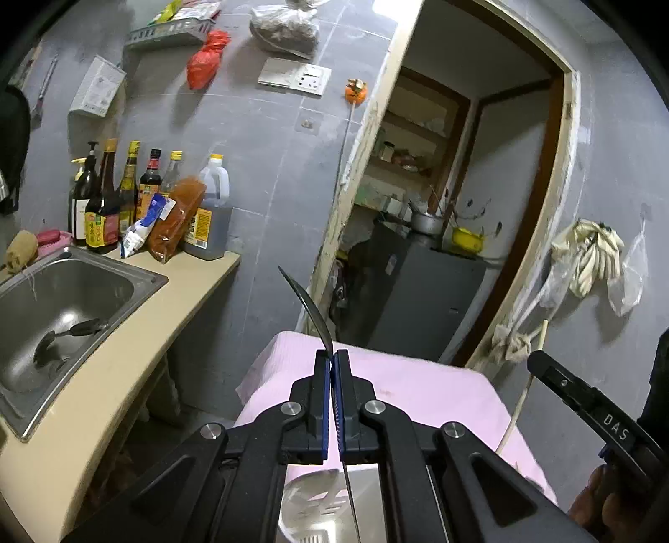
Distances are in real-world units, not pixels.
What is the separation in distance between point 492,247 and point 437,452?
1.414 metres

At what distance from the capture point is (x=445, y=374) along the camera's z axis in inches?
17.88

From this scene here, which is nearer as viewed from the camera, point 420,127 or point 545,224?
point 545,224

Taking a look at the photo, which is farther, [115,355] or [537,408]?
[537,408]

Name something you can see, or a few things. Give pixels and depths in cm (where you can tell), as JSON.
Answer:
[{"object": "slotted metal utensil holder", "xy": [318, 499]}, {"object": "pink table", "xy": [439, 389], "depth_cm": 40.9}, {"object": "metal spoon", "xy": [310, 309]}, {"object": "counter", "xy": [126, 376], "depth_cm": 22.6}, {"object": "steel sink", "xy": [63, 309]}]

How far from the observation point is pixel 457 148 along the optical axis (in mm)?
1575

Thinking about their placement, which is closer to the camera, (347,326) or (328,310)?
(347,326)

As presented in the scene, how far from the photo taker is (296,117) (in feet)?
1.721

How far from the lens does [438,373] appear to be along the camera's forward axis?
0.452 meters

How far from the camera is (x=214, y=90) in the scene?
46.7 cm

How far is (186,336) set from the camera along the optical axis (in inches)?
30.15

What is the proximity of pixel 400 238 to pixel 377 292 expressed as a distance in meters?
0.294

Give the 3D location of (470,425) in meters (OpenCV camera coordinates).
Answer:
(0.232, 0.224, 0.340)

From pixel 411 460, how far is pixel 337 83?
0.708m

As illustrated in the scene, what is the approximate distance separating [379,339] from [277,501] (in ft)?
4.068

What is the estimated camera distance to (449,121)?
1.555 meters

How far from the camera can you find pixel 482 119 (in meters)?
1.322

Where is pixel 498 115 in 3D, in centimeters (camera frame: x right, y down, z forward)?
(111.7, -116.9, 112.9)
